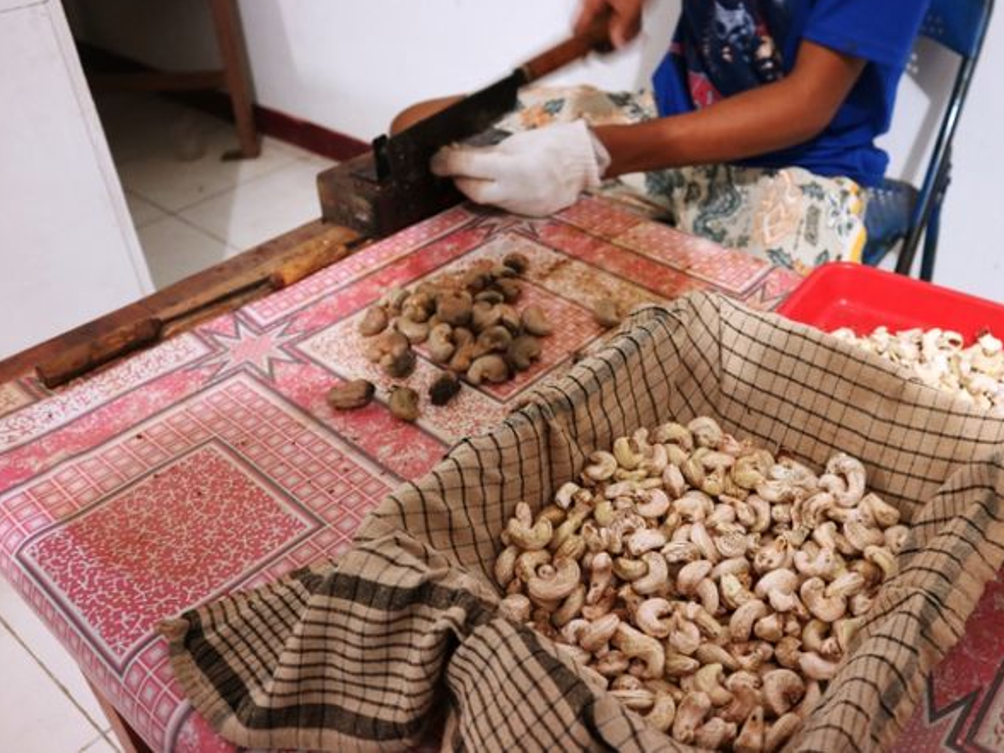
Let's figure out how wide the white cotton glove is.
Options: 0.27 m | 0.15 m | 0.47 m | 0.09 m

0.09 m

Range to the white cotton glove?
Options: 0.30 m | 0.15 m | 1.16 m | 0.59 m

1.16 m

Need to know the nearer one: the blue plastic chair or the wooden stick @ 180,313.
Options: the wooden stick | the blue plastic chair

the wooden stick

